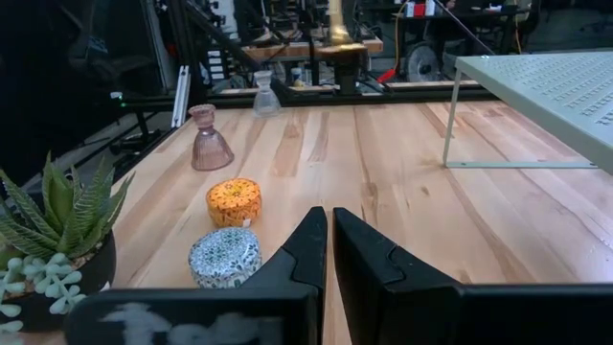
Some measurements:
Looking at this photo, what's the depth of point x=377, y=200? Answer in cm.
39.2 cm.
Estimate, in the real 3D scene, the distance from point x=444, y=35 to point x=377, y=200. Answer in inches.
117.8 in.
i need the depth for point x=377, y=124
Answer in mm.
617 mm.
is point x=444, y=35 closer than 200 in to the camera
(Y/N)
Y.
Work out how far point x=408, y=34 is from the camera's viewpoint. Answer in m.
2.792 m.
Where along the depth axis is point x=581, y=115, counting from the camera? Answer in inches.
7.7 in.
